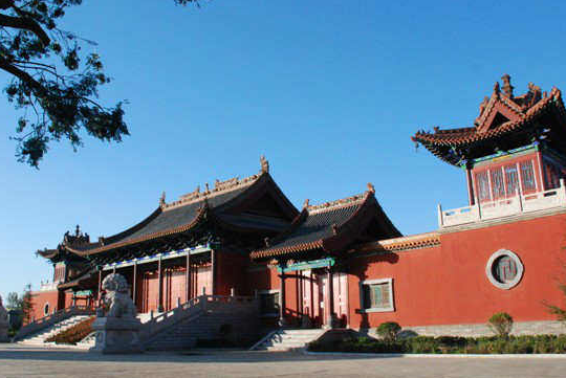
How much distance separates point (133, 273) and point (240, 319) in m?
8.75

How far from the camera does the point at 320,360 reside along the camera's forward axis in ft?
40.9

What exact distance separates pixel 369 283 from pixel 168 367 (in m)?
9.22

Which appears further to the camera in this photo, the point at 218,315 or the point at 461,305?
the point at 218,315

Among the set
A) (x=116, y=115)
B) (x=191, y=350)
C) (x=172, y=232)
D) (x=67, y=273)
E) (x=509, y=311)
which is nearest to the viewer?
(x=116, y=115)

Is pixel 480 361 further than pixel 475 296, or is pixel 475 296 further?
pixel 475 296

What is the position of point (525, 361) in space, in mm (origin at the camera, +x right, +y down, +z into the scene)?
(4847, 3455, 10564)

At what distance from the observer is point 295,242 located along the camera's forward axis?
19538mm

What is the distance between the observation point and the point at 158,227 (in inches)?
1062

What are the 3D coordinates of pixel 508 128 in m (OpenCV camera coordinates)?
(6.67, -1.79, 15.54)

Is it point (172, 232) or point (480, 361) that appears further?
point (172, 232)

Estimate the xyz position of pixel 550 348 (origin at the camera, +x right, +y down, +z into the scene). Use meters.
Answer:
(5.93, 3.53, 11.71)

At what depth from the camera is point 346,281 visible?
18.7 meters

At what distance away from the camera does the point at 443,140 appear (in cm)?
1683

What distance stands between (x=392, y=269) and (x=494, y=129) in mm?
5508

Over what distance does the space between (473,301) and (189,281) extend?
39.9ft

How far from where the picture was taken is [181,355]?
14662mm

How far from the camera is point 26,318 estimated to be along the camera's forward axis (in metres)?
39.9

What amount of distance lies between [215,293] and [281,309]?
9.86 feet

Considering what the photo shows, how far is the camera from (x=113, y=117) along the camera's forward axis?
233 inches

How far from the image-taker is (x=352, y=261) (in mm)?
18689

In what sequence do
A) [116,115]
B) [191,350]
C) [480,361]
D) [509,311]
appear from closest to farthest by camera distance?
1. [116,115]
2. [480,361]
3. [509,311]
4. [191,350]

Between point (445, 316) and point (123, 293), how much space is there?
382 inches
